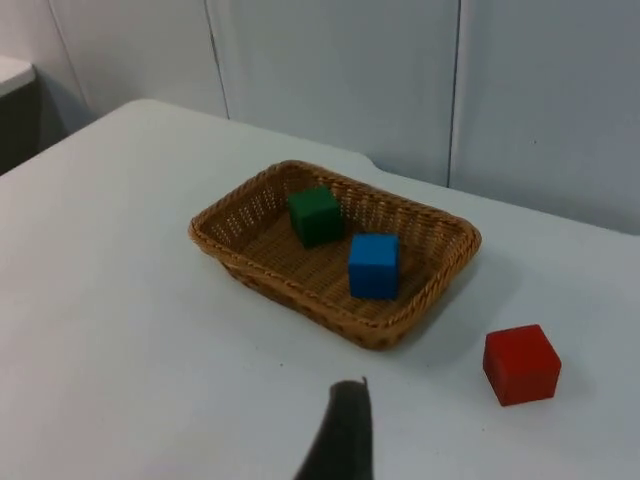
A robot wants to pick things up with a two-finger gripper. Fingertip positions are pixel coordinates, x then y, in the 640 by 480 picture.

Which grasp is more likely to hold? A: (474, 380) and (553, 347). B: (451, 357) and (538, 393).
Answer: A

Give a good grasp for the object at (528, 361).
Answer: [[474, 384], [570, 367]]

